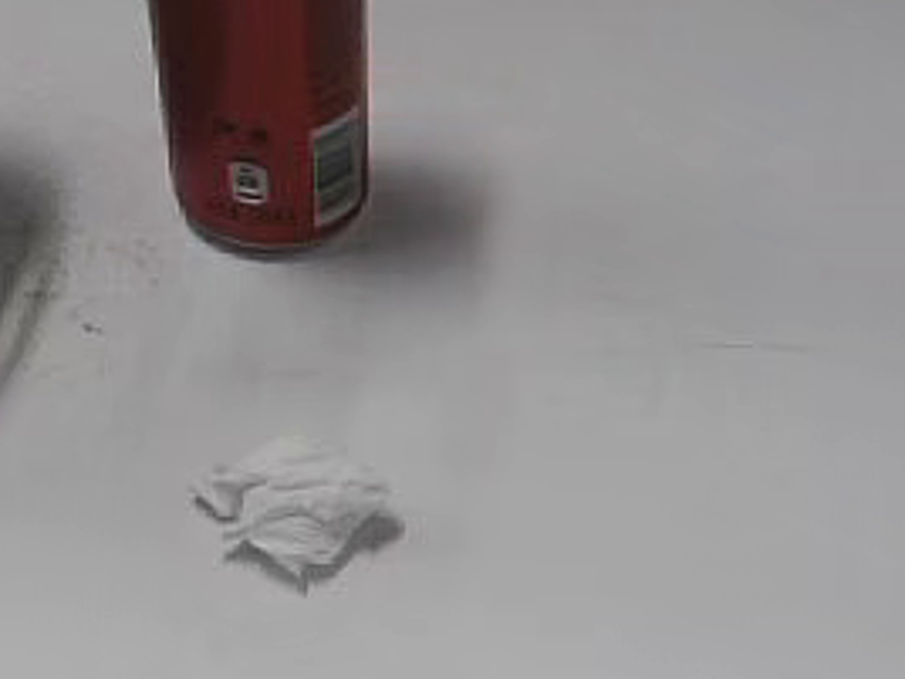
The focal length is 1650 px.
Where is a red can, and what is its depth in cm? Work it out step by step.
Pixel: (248, 45)
Endpoints: (155, 49), (365, 47)
Apparent size = √((365 − 155)² + (49 − 47)²) = 210 px
Physical size ≈ 5.3 cm
Depth = focal length × physical size ÷ apparent size = 1650 × 5.3 ÷ 210 = 41.6 cm
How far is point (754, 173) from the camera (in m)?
0.505
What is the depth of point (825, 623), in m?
0.392
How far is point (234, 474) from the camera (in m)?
0.404
